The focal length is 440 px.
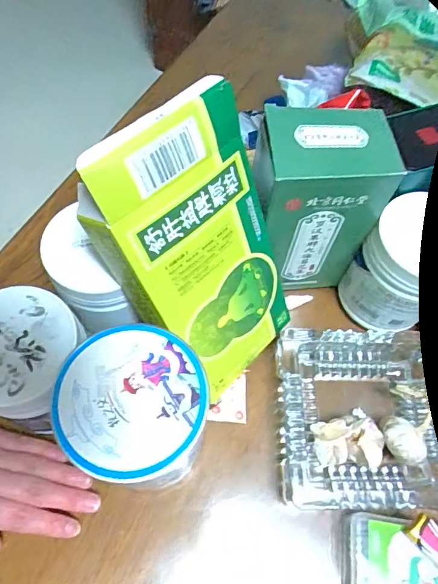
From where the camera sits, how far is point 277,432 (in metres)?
0.410

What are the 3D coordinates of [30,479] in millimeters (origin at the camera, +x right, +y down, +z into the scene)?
(-151, 150, 353)

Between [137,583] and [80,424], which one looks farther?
[137,583]

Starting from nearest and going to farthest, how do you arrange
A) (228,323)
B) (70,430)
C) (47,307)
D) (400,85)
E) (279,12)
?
(70,430) → (47,307) → (228,323) → (400,85) → (279,12)

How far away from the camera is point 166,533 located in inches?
14.28

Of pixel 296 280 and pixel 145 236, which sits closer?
pixel 145 236

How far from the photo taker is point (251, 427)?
1.327 feet

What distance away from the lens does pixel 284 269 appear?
1.369 ft

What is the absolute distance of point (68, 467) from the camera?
0.368 meters

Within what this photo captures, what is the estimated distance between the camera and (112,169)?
0.807ft

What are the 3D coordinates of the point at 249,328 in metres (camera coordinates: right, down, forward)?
(0.026, 0.031, 0.381)

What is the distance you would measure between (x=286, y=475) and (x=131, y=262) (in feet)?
0.783

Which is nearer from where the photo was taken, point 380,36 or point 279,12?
point 380,36

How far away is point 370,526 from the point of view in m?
0.346

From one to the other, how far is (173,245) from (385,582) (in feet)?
0.950

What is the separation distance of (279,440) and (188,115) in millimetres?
292

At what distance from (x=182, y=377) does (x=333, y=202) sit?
17.2 cm

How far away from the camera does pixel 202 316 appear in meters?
0.337

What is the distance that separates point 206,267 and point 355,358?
19.4cm

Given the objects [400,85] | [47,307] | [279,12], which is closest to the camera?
[47,307]

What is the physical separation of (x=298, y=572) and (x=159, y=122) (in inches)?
14.22

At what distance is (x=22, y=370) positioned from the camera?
29.9 cm

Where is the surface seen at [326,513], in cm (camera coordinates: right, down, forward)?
(9.2, 18.9, 37.7)
